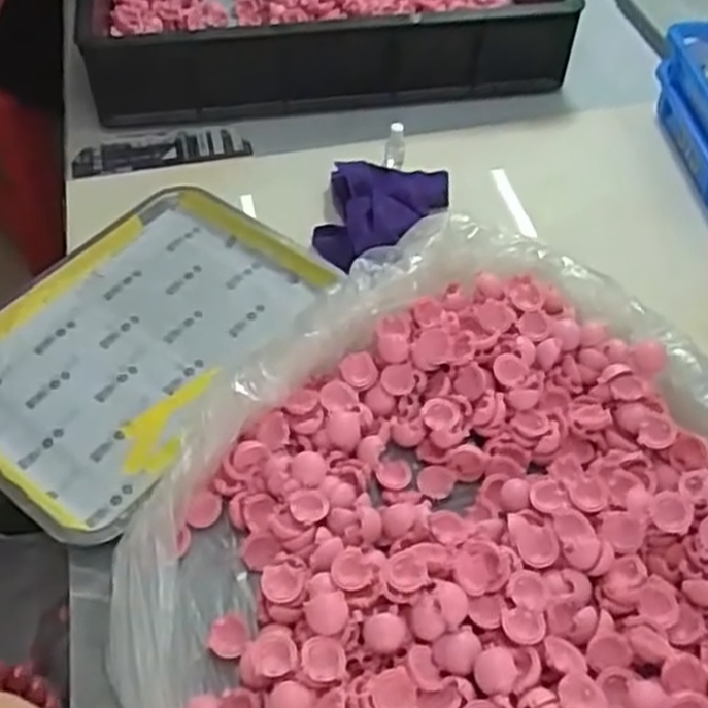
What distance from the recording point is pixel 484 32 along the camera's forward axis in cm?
95.5

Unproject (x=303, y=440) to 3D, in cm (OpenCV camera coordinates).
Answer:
(-4.2, 7.1, 69.0)

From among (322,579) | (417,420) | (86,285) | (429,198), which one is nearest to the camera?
(322,579)

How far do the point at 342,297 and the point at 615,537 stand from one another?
0.970 ft

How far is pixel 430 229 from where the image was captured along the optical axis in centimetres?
77.5

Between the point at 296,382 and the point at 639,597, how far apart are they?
30.9cm

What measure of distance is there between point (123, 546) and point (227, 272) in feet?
0.968

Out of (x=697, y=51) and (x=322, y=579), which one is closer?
(x=322, y=579)

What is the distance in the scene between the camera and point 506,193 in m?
0.958

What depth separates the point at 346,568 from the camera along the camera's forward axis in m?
0.615

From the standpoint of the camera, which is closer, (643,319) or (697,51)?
(643,319)

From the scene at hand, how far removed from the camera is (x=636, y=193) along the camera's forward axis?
970 millimetres

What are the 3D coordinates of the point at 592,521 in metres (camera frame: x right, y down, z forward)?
(0.182, 0.127, 0.641)

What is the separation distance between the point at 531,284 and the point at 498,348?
8.2cm

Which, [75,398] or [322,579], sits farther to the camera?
[75,398]

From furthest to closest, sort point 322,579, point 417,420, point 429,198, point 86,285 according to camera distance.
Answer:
1. point 429,198
2. point 86,285
3. point 417,420
4. point 322,579

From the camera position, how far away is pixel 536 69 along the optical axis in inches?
39.59

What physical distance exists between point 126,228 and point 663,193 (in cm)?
61.1

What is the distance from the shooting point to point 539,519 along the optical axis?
25.73 inches

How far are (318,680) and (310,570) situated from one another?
0.077 m

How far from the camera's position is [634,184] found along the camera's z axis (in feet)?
3.180

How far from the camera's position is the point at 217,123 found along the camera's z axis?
3.144 ft

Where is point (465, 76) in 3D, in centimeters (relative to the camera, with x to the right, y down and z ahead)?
(13.8, -34.4, 99.7)
